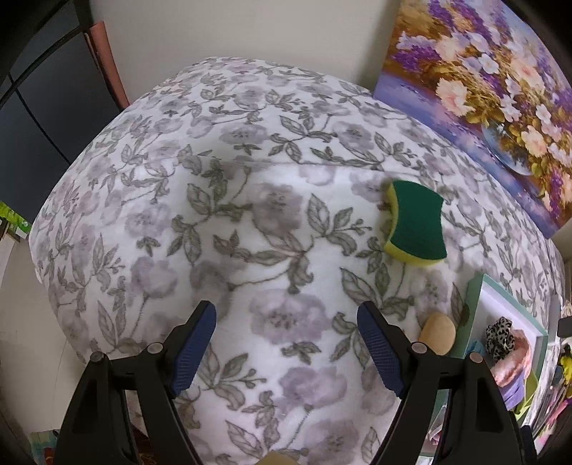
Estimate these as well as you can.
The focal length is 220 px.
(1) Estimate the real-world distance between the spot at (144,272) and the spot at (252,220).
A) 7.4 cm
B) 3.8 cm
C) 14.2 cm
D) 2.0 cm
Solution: C)
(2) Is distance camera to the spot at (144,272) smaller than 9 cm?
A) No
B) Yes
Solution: A)
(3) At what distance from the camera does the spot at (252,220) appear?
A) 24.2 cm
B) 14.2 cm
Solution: A)
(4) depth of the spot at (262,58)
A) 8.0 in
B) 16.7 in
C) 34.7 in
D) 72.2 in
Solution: B)
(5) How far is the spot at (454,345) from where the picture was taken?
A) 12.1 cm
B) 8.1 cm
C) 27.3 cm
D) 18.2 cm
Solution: D)
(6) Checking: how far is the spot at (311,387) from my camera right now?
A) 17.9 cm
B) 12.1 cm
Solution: A)
